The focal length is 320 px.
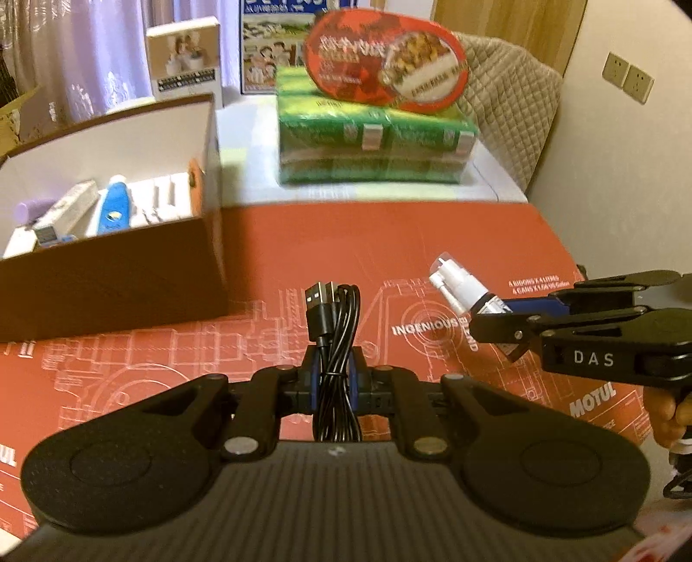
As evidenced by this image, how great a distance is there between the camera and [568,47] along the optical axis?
0.599 metres

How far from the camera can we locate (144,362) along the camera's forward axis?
0.241 metres

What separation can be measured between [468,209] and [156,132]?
0.435 metres

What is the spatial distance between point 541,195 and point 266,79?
3.016ft

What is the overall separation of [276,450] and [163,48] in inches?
24.35

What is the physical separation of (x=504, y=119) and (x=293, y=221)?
0.731 m

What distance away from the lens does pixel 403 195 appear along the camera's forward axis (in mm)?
418

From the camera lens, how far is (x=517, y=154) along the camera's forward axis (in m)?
0.821

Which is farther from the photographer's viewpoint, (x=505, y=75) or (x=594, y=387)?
(x=505, y=75)

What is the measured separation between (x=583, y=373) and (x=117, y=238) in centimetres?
27.6

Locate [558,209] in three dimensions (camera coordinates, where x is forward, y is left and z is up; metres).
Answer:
(0.853, -0.719, 0.211)

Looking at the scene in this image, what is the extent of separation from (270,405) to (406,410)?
0.035 meters

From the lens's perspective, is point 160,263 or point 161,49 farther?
point 161,49

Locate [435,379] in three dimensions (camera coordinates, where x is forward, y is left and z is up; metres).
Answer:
(0.260, -0.086, -0.091)

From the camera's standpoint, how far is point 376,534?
37 millimetres

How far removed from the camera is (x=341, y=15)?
30.6 centimetres

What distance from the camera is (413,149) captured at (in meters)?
0.387

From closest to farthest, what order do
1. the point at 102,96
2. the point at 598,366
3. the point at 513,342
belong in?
the point at 598,366, the point at 513,342, the point at 102,96

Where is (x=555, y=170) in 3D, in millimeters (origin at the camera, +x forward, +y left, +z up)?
(833, -707, 339)

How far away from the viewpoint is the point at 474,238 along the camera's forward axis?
0.382 meters

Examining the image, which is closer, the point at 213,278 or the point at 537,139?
the point at 213,278

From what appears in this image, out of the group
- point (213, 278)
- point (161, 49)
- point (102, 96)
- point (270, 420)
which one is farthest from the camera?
point (102, 96)

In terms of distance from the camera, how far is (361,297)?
311mm
